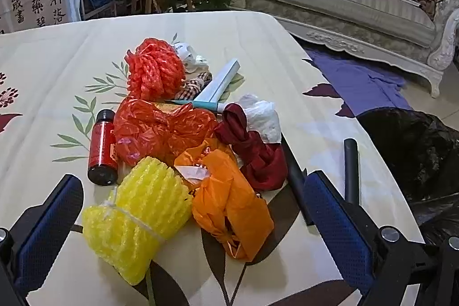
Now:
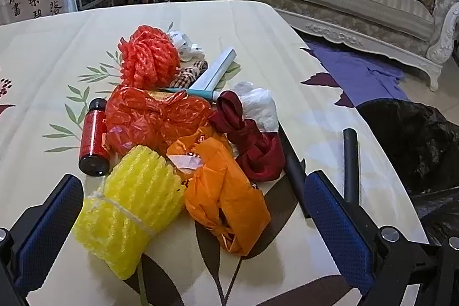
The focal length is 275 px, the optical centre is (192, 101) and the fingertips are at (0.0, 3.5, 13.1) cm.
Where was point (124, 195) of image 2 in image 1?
[135, 205]
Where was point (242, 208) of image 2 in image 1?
[248, 216]
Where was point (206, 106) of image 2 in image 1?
[211, 118]
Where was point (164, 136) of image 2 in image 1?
[171, 147]
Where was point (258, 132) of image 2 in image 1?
[261, 144]
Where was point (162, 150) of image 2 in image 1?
[169, 161]
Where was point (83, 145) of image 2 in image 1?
[91, 156]
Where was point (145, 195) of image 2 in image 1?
[155, 204]
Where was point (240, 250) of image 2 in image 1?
[245, 256]
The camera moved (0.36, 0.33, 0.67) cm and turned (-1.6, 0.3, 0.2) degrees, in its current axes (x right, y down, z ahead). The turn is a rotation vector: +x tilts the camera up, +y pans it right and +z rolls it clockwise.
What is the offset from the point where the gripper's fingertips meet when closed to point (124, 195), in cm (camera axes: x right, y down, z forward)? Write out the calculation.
Match in image 1: (135, 205)
Lens distortion: small
With the camera's turn undone = (135, 205) rotated by (1.6, -0.3, -0.2) degrees = (134, 197)
Parallax in x = 134 - 124 = 10 px
Pixels from centre = 134 - 192 = -58 px
Depth = (focal length × move right - pixels from centre × move ahead) / parallax = (275 × 0.36 - (-58) × 0.67) / 10 = (99 - (-38.86)) / 10 = 137.86 / 10 = 13.8 cm
Right of the camera ≈ -3.6 cm
Down from the camera ≈ 5.0 cm
From the fingertips = (right, down, depth) - fingertips = (-3.6, 5.0, 13.8) - (0.0, 3.5, 13.1) = (-3.6, 1.5, 0.7) cm
Between the fingers? maybe
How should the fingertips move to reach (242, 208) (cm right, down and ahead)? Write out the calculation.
Match in image 1: (248, 216)
Lens distortion: too large to triangulate
Estimated depth ≈ 13.6 cm
Right of the camera ≈ 2.6 cm
Down from the camera ≈ 5.6 cm
From the fingertips = (right, down, depth) - fingertips = (2.6, 5.6, 13.6) - (0.0, 3.5, 13.1) = (2.6, 2.1, 0.5) cm
Between the fingers? no
